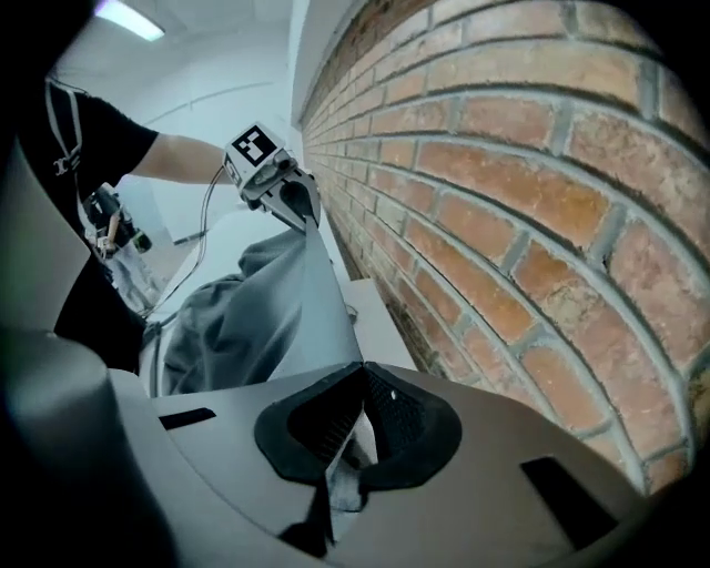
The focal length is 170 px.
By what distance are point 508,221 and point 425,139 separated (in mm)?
160

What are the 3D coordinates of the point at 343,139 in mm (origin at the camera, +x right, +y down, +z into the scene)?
(-67, -480, 453)

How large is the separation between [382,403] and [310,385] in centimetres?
4.3

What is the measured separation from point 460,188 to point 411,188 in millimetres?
99

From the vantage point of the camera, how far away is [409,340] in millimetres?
351

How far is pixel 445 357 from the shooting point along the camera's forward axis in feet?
0.82

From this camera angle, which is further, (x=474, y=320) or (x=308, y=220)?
(x=308, y=220)

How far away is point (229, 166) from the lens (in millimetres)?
177

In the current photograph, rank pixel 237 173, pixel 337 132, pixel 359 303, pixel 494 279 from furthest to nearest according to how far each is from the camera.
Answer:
1. pixel 337 132
2. pixel 359 303
3. pixel 237 173
4. pixel 494 279

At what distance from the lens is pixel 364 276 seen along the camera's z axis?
1.829 feet

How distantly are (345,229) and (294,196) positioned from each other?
39.5cm

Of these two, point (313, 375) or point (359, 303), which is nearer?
point (313, 375)

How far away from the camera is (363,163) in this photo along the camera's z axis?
37.2 cm

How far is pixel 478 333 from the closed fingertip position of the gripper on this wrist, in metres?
0.17

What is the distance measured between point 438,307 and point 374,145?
1.155 feet

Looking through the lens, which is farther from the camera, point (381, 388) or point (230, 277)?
point (230, 277)

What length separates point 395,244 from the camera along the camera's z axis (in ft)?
1.08

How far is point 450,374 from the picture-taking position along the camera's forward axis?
239 millimetres

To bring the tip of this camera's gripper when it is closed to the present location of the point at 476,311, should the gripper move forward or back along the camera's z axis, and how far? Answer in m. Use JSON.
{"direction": "forward", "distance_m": 0.073}

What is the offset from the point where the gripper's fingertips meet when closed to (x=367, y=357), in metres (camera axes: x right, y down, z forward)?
(0.014, 0.066, 0.149)

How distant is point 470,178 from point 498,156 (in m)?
0.04

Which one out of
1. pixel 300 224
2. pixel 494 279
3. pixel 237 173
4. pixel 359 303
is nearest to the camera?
pixel 494 279

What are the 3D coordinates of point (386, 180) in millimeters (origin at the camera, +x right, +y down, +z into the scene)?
(45, -205, 299)

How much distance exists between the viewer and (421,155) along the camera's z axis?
7.85 inches

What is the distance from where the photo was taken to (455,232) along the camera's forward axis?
18.7 cm

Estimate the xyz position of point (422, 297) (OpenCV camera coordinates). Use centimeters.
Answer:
(10.2, 2.5, 28.3)

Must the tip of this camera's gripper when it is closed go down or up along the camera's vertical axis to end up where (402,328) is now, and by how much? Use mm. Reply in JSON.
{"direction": "down", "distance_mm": 53}
